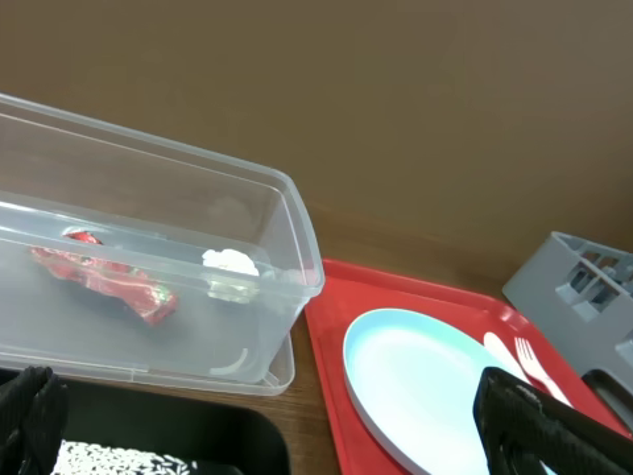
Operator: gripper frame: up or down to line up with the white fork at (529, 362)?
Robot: down
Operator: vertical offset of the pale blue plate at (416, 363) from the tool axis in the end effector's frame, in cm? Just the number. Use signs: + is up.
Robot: -20.1
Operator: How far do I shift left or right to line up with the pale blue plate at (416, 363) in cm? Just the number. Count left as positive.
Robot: -13.2
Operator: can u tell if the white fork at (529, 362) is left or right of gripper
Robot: right
